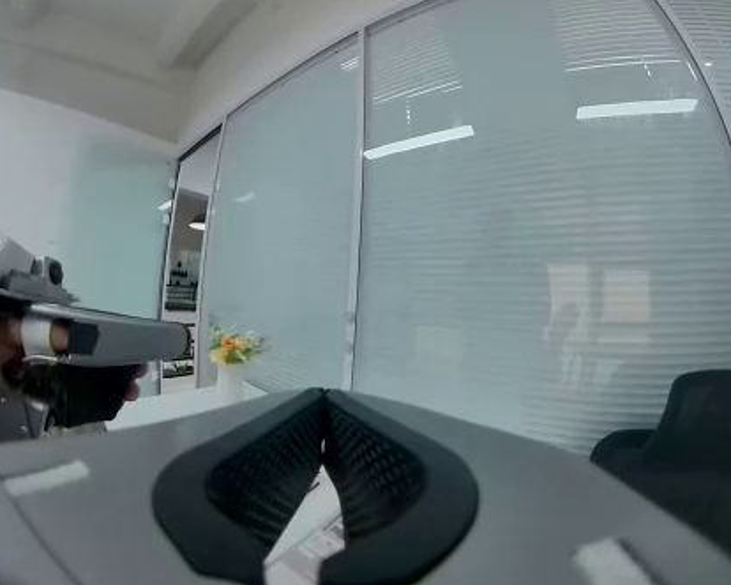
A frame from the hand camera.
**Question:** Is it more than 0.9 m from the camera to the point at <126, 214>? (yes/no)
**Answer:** Yes.

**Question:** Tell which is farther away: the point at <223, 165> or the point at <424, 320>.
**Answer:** point at <223, 165>

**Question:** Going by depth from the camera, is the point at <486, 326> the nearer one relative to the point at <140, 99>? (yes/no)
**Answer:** Yes.

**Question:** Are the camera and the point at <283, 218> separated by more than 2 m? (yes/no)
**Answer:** No.

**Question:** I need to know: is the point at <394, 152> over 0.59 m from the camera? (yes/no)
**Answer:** Yes.

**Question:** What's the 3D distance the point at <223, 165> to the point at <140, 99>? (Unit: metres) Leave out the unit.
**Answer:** 1.389

